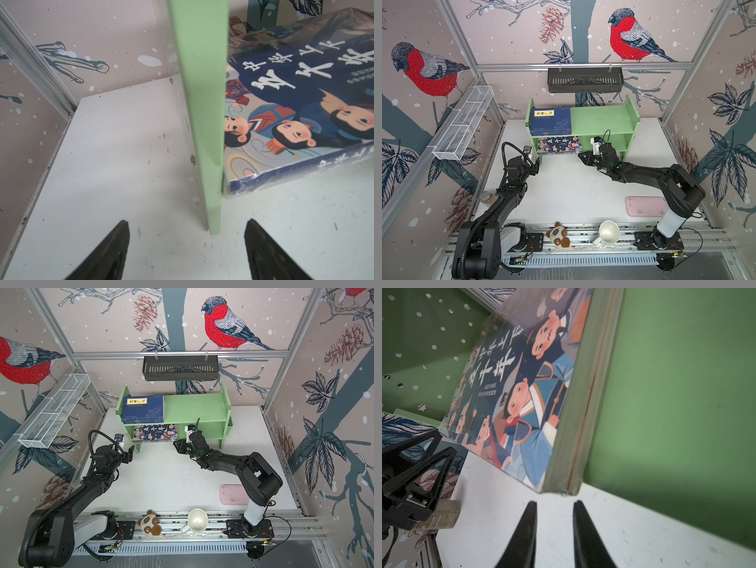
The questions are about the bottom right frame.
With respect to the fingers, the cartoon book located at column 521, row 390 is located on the left.
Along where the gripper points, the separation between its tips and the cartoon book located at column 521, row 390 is 4 cm.
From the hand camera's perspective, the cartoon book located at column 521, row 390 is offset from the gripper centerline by 5 cm up.
